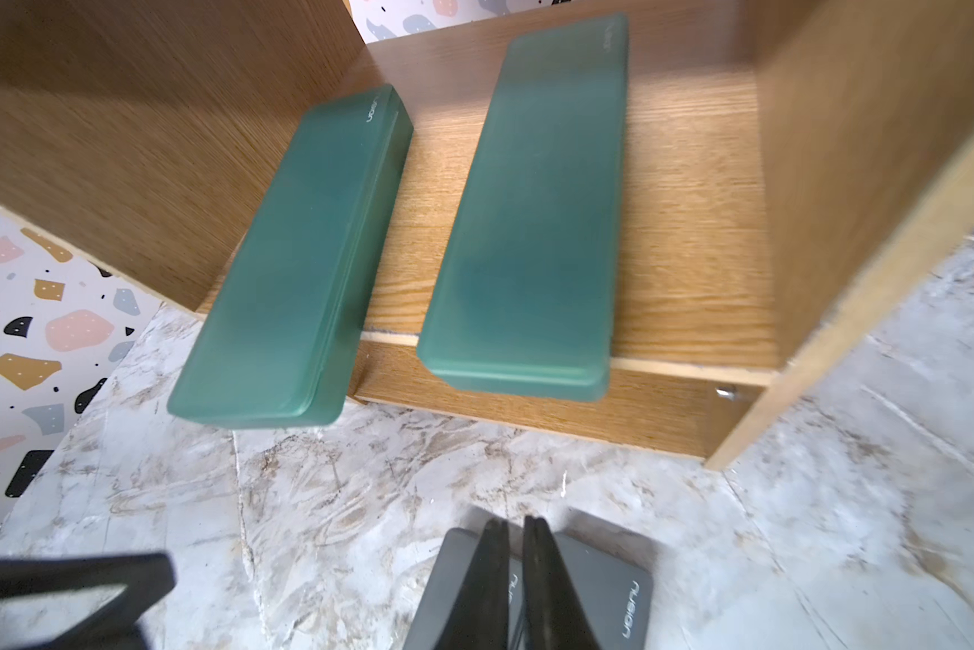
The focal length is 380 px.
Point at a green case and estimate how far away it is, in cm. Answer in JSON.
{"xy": [269, 366], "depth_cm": 15.4}
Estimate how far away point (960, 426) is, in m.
0.24
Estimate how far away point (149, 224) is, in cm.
20.2
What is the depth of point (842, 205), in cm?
9.3
